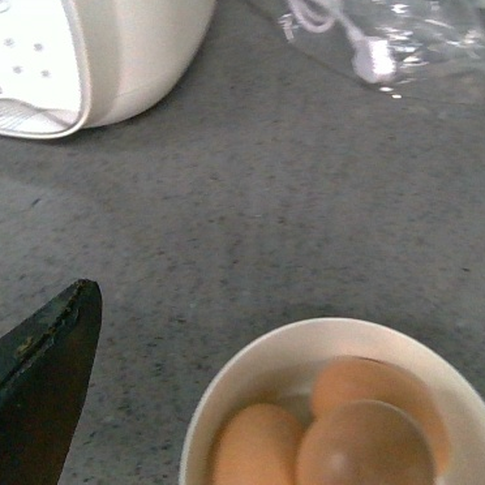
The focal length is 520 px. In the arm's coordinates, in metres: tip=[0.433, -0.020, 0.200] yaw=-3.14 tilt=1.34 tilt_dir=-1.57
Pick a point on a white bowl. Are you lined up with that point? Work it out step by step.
White bowl: pixel (234, 380)
Going straight down, the gripper lands at: (270, 478)
Gap right in the image ≈ -0.014 m
Gap up in the image ≈ 0.033 m
Image right, in the arm's axes = (cos(yaw), sin(yaw)) = (cos(-3.14), sin(-3.14)) = (-1.000, -0.002)
Image up, in the arm's axes = (-sin(yaw), cos(yaw)) = (0.002, -1.000)
Move = gap right · image right + gap up · image up = -0.014 · (-1.000, -0.002) + 0.033 · (0.002, -1.000) = (0.014, -0.033) m
Goal = tip + move = (0.433, -0.020) + (0.014, -0.033) = (0.447, -0.053) m
Distance to move = √(0.014² + (-0.033)²) = 0.036 m
Lined up (within 0.02 m)? 0.036 ≥ 0.02, so no
